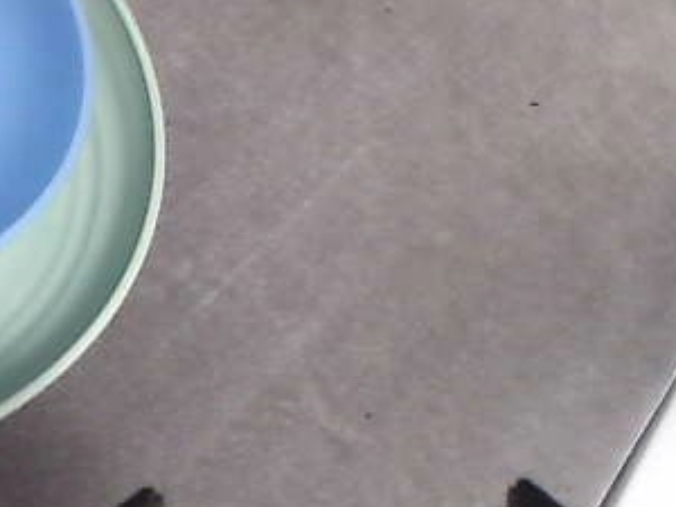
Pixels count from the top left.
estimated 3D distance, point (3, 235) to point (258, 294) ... 9.7 centimetres
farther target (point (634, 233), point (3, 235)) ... point (634, 233)
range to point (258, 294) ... 34.4 centimetres
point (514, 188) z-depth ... 40.5 centimetres
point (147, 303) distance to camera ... 32.7 centimetres
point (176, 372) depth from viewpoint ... 32.1 centimetres
